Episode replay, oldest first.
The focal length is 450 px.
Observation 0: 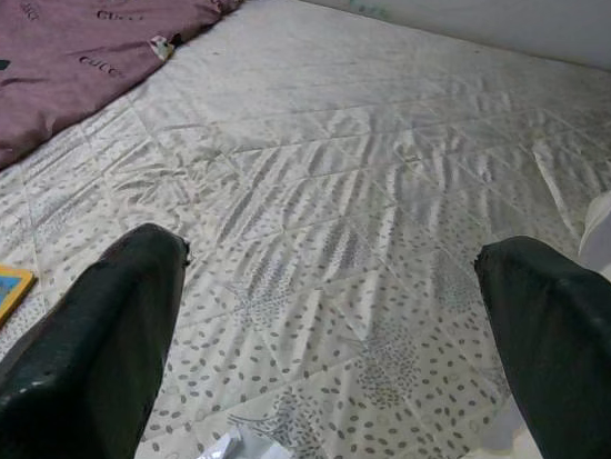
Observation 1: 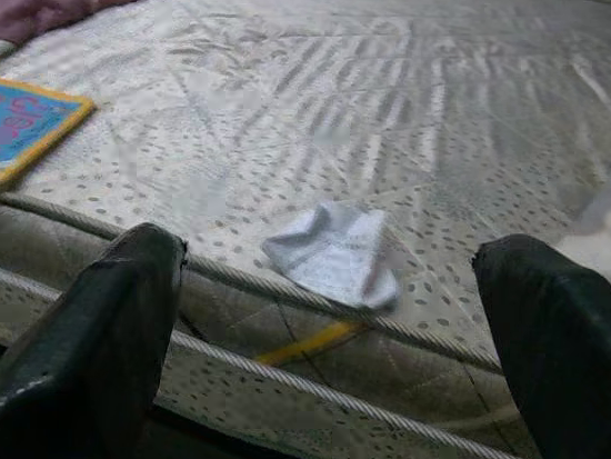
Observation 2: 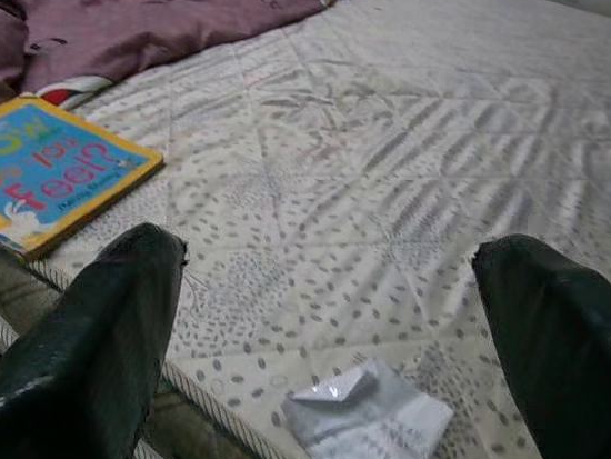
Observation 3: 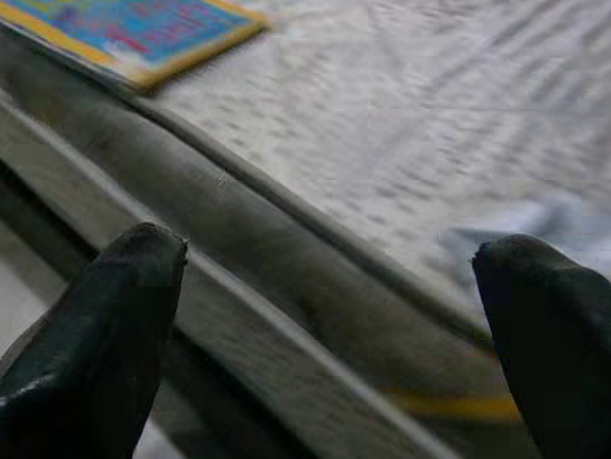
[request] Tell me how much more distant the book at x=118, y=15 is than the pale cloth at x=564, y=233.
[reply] Just about 15 cm.
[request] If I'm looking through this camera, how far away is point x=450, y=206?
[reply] About 28 cm.
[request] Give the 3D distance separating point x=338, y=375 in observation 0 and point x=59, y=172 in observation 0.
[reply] approx 49 cm
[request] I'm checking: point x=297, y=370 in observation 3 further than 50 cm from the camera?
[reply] No
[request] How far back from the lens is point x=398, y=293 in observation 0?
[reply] Looks like 57 cm.
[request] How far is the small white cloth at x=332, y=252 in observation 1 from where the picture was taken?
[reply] It's about 36 cm away.
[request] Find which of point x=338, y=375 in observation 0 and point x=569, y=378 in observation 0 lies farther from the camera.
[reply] Point x=338, y=375 in observation 0, by depth.
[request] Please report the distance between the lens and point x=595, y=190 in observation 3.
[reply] It's roughly 30 cm from the lens.
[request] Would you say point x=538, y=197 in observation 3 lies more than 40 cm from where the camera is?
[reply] No
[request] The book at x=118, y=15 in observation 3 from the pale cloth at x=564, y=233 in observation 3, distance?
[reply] 38 cm
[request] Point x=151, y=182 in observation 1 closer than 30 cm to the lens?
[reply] No
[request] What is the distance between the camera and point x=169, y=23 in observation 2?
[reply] 66 cm from the camera.
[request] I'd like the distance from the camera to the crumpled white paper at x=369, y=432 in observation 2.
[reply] I'd estimate 27 cm.
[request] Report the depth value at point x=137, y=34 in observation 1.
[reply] 67 cm from the camera.
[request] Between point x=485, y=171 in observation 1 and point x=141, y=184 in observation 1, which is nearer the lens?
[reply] Should be point x=141, y=184 in observation 1.
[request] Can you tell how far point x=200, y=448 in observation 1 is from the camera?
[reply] The camera is 49 cm from point x=200, y=448 in observation 1.
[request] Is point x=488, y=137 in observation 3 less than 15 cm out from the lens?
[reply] No
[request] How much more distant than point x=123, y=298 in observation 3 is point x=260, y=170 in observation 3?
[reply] The gap is 22 cm.
